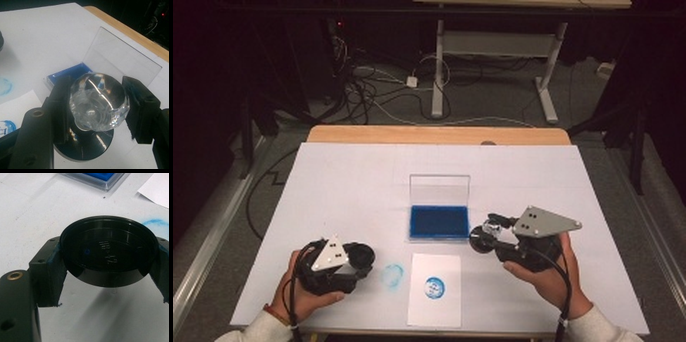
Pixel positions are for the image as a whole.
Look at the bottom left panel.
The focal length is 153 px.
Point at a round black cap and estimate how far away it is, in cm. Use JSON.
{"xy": [109, 252], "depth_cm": 9.3}
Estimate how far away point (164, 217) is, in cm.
15.8
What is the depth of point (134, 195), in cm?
17.8
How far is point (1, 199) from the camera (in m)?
0.21
